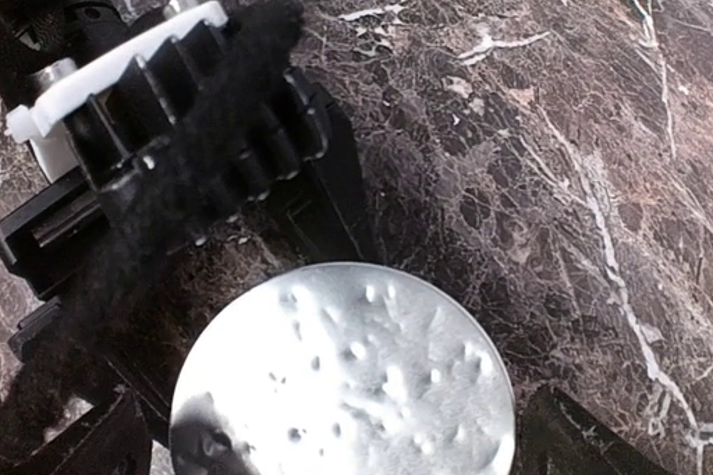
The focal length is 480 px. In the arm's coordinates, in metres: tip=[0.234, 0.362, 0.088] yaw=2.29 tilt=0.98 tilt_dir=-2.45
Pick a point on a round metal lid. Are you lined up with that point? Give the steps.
Round metal lid: pixel (341, 387)
Going straight down, the gripper lands at: (335, 419)
Error right in the picture ≈ 0.001 m
Error up in the picture ≈ 0.007 m
Picture right, in the arm's axes = (cos(yaw), sin(yaw)) = (cos(2.29), sin(2.29)) = (-0.659, 0.752)
Picture up, in the arm's axes = (-sin(yaw), cos(yaw)) = (-0.752, -0.659)
Move = error right × picture right + error up × picture up = 0.001 × (-0.659, 0.752) + 0.007 × (-0.752, -0.659) = (-0.006, -0.004) m
Target = tip + move = (0.234, 0.362) + (-0.006, -0.004) = (0.228, 0.358) m
Distance to move = √((-0.006)² + (-0.004)²) = 0.007 m
Lined up (within 0.02 m)? 0.007 < 0.02, so yes
